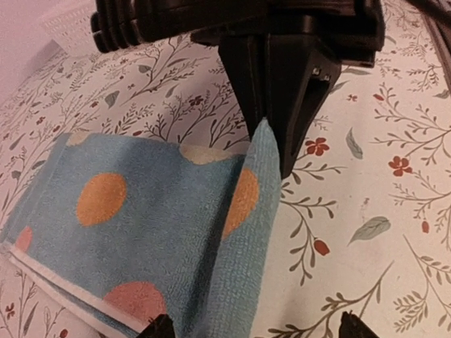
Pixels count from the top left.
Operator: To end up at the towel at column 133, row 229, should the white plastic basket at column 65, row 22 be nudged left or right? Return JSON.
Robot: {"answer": "right"}
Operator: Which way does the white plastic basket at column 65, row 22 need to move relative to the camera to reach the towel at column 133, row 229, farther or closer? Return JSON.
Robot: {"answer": "closer"}
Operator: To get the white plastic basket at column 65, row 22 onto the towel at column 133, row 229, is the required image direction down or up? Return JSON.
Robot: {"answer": "down"}
